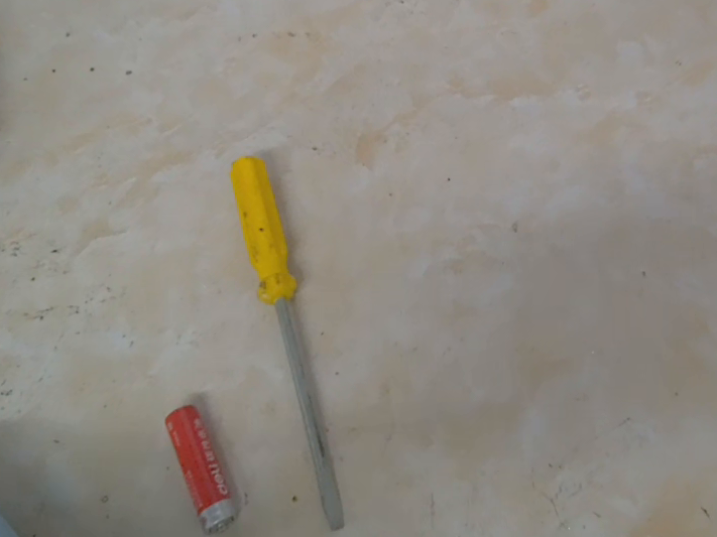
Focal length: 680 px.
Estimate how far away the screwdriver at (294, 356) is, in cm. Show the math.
Actual size ≈ 15.4 cm
Endpoints: (244, 158), (339, 528)
Size in the image = √((339 - 244)² + (528 - 158)²) = 382 px
Distance = focal length × actual size / size in the image = 680 × 15.4 / 382 = 27.4 cm
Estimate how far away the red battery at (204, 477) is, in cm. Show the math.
Actual size ≈ 4.7 cm
Endpoints: (177, 409), (225, 527)
Size in the image = √((225 - 177)² + (527 - 409)²) = 127 px
Distance = focal length × actual size / size in the image = 680 × 4.7 / 127 = 25.2 cm
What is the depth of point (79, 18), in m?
0.388
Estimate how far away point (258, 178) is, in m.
0.311
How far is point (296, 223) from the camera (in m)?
0.316
